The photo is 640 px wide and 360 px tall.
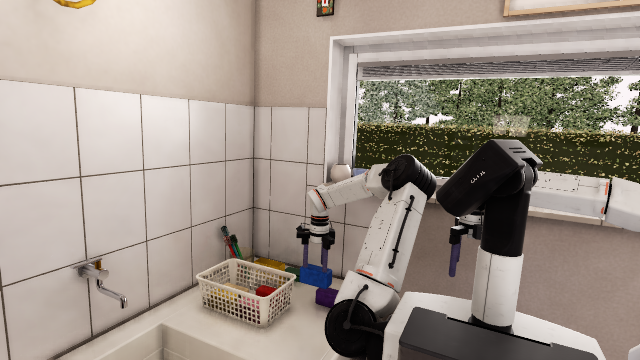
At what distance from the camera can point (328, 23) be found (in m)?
1.43

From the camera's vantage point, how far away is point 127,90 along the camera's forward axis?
1080mm

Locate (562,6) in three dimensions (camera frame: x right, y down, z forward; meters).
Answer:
(0.756, -0.541, 1.061)

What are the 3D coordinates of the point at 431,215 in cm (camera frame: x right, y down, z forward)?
(43.9, 14.0, 134.1)

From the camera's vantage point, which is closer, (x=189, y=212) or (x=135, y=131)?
(x=135, y=131)

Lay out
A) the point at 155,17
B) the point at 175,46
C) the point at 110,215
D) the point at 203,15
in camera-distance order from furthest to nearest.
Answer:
the point at 203,15, the point at 175,46, the point at 155,17, the point at 110,215

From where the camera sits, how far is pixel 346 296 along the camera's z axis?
703 millimetres

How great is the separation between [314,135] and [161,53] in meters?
0.67

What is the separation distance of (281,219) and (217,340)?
0.67m

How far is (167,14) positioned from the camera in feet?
3.86

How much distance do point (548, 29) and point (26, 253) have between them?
1716mm

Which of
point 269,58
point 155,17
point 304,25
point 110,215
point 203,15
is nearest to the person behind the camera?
point 110,215

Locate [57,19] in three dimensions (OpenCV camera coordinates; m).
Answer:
(-0.686, -0.420, 0.890)

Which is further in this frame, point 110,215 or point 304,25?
point 304,25

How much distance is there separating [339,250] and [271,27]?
3.481 feet

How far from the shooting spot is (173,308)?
124.8 cm

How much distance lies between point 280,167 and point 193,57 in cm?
59.8

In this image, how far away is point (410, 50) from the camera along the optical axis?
1402 mm

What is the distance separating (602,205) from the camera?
711 millimetres

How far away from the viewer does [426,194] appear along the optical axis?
817 millimetres

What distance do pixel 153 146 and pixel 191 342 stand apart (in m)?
0.67

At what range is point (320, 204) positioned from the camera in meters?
1.13

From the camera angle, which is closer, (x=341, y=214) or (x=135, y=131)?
(x=135, y=131)
